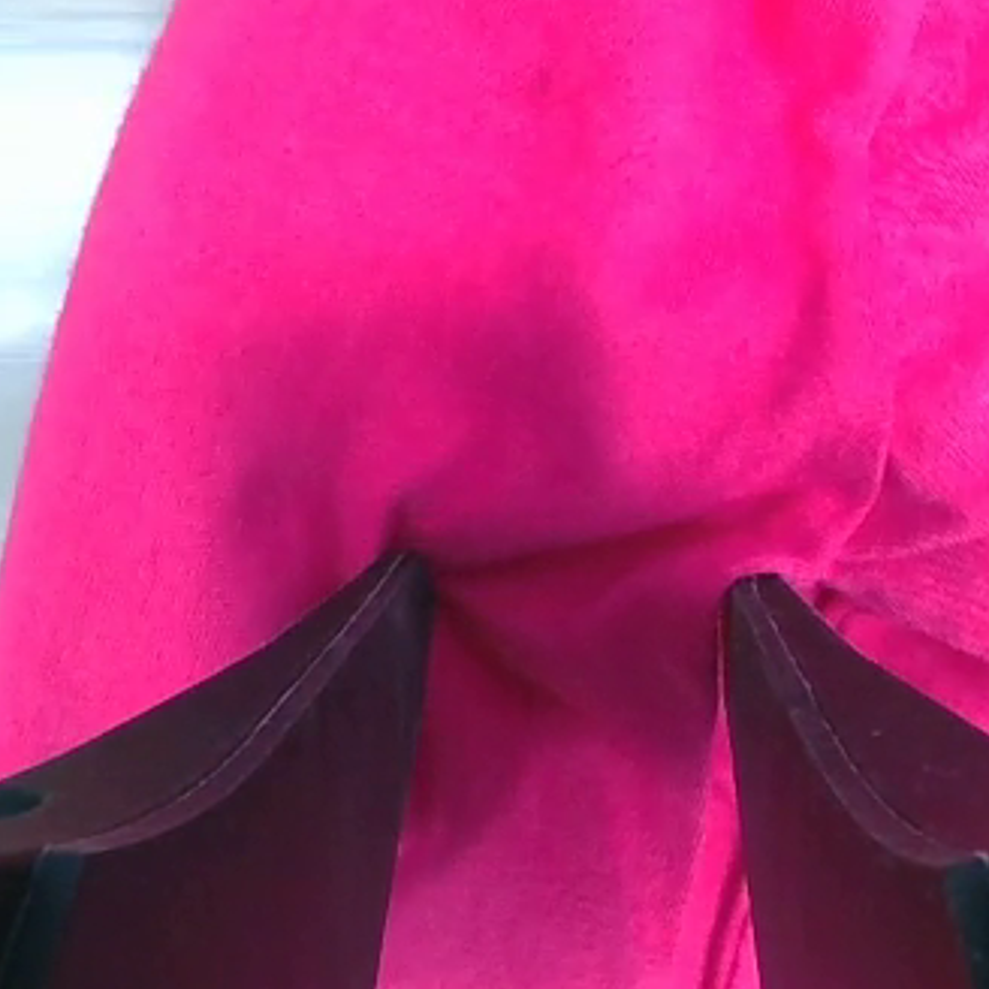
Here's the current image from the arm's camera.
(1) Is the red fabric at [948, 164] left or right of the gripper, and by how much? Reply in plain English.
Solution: The left/right displacement of the red fabric at [948, 164] relative to the tool tip is 1.9 inches right.
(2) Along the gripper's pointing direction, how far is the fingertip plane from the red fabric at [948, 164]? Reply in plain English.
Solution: For the fingertips to be even with the red fabric at [948, 164], the arm must advance 1.7 inches.
